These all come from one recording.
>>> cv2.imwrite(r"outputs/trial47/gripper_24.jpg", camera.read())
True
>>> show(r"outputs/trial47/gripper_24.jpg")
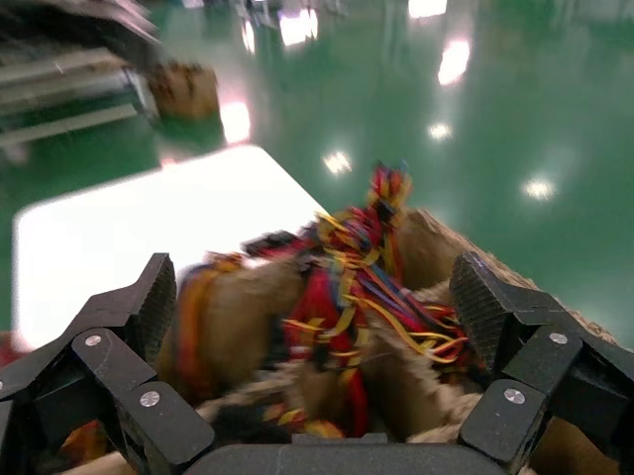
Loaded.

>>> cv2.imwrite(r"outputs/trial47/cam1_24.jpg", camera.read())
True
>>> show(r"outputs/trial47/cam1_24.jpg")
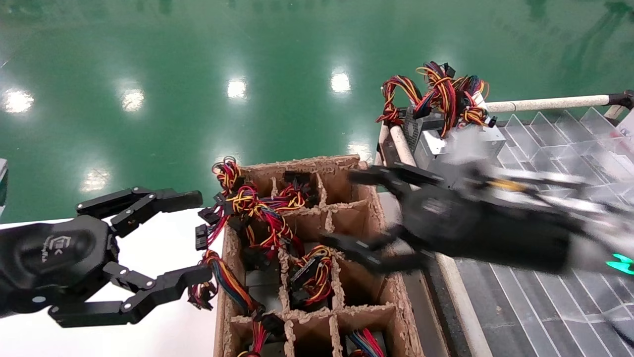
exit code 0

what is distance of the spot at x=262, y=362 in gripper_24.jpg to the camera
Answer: around 41.2cm
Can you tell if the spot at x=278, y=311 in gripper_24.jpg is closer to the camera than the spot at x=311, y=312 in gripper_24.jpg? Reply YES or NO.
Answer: NO
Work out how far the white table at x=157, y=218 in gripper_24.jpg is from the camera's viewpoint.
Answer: around 85.2cm
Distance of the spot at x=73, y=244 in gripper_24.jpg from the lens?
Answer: around 78.7cm
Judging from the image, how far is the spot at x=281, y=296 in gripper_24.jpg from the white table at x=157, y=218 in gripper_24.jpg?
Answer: around 55.9cm
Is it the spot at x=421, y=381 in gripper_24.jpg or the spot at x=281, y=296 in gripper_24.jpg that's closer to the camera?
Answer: the spot at x=421, y=381 in gripper_24.jpg
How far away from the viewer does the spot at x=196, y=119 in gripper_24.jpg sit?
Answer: around 283.0cm
